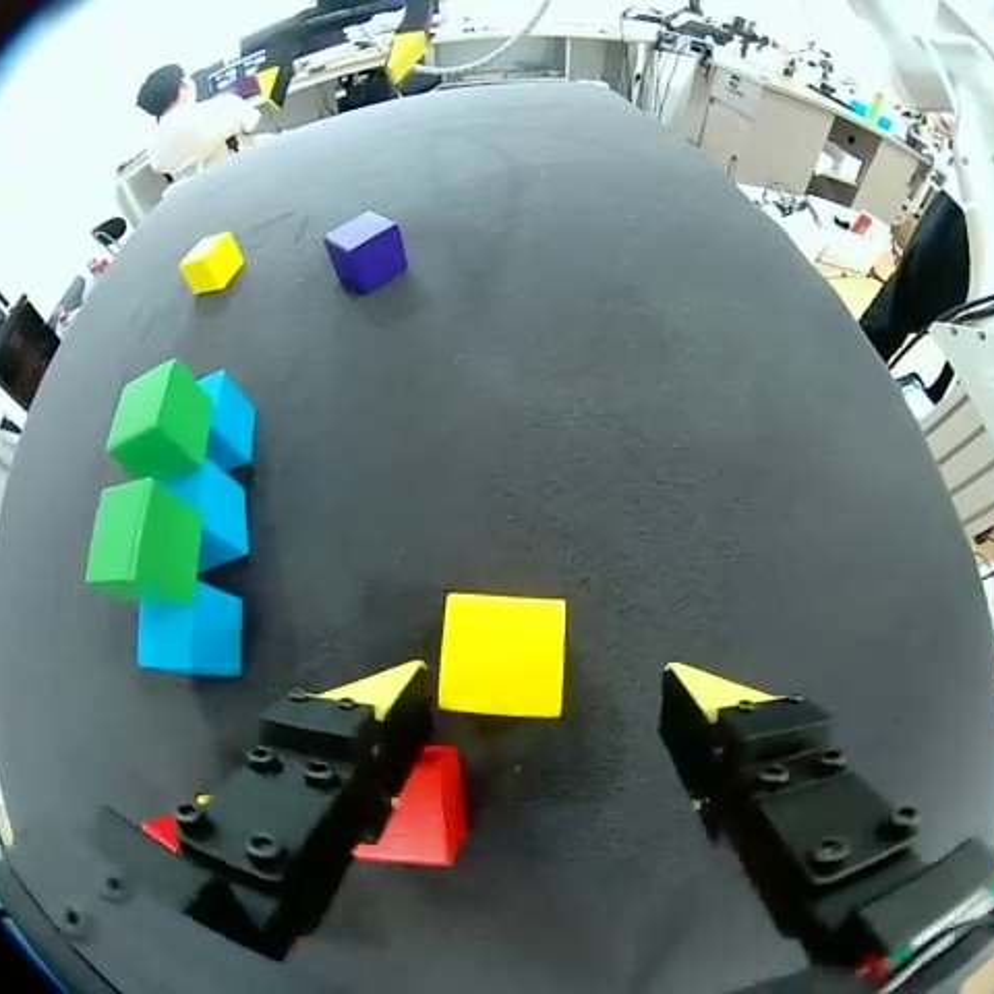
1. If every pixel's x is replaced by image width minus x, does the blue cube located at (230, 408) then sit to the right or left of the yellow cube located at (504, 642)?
right
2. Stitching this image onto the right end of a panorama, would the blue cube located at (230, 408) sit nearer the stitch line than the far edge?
yes
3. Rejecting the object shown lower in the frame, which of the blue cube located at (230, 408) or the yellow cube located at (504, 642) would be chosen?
the blue cube
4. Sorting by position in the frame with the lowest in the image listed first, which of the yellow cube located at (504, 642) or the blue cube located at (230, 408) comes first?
the yellow cube
